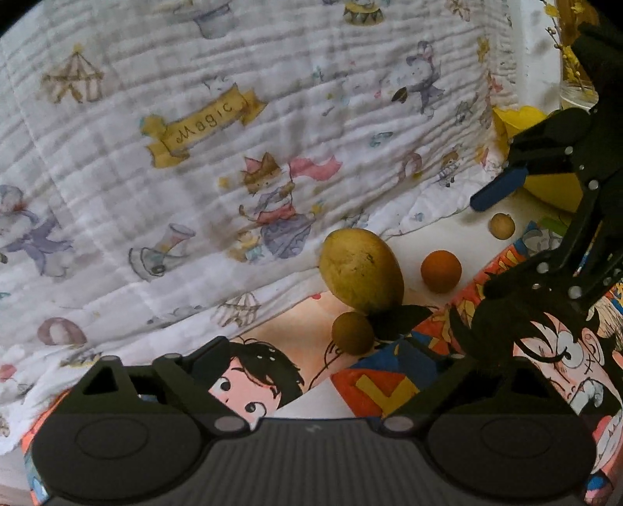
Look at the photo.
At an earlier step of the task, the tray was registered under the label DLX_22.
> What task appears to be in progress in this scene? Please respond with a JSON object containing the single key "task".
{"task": "Robotic manipulation, apparently involving the rounded objects on the printed surface"}
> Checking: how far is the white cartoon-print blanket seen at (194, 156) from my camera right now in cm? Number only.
14.2
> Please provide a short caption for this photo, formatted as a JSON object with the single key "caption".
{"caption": "Robotic grippers near several rounded, fruit-like objects on a colourful cartoon-printed surface, beside a white patterned cloth"}
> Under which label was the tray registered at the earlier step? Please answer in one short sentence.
The tray was registered under the label DLX_22.
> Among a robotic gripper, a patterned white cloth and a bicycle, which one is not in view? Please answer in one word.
Bicycle
